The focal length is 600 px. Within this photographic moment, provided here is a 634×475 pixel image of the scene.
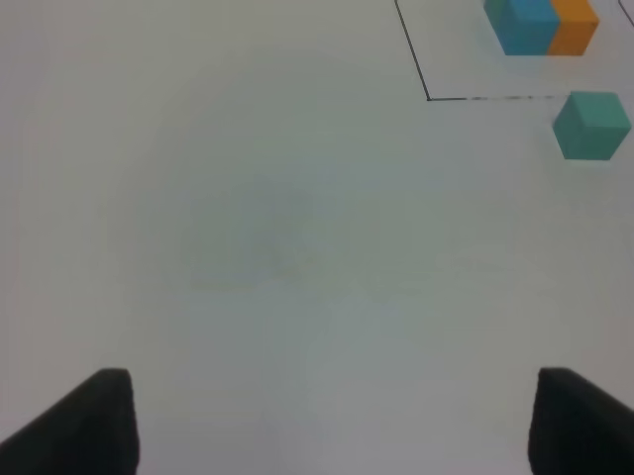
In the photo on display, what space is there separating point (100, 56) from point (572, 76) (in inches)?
16.26

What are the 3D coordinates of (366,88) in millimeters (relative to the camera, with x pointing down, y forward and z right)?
(-125, 517, 43)

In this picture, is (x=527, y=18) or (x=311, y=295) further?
(x=527, y=18)

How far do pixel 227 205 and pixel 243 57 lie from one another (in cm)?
16.5

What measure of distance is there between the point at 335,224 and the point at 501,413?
16.4 centimetres

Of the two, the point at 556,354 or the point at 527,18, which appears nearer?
the point at 556,354

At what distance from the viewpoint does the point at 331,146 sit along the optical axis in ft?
1.555

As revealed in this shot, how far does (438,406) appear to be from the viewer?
35.5cm

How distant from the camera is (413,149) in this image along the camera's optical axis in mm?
478

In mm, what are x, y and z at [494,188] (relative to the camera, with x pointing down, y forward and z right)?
(-35, 458, 136)

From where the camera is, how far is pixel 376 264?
1.349 feet

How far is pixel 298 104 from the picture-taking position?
19.67 inches

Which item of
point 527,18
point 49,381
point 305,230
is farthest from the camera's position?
point 527,18

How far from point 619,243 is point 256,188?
0.866 ft

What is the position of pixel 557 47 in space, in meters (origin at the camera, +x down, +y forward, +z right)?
(-0.173, 0.562, 0.223)

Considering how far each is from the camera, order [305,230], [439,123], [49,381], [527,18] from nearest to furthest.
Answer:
[49,381], [305,230], [439,123], [527,18]

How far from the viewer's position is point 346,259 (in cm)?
41.2

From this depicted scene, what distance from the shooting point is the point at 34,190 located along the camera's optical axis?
0.430m

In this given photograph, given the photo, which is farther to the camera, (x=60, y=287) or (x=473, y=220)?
(x=473, y=220)

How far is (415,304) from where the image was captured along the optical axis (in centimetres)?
39.4

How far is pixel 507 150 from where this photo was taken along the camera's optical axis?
48.3 centimetres

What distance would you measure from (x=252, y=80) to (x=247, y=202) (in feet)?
0.435

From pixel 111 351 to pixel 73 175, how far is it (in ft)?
0.486
